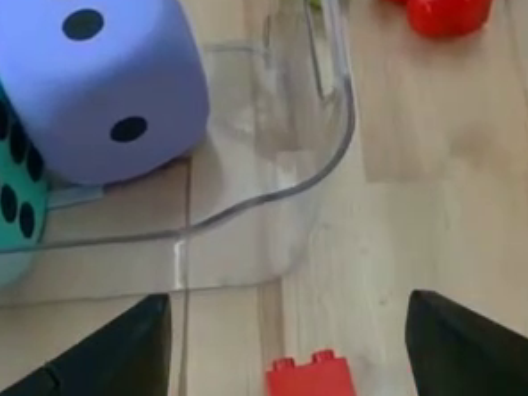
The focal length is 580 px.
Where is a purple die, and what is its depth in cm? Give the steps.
Location: (90, 41)
Endpoints: (13, 102), (186, 16)
Size in pixels = √((186 - 13)² + (102 - 16)²) = 193 px
Physical size ≈ 7.8 cm
Distance = focal length · physical size / size in pixels = 580 · 7.8 / 193 = 23.4 cm
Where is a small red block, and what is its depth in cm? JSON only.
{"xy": [309, 387], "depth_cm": 21.7}
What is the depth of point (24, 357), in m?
0.26
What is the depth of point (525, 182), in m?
0.28
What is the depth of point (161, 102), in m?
0.25
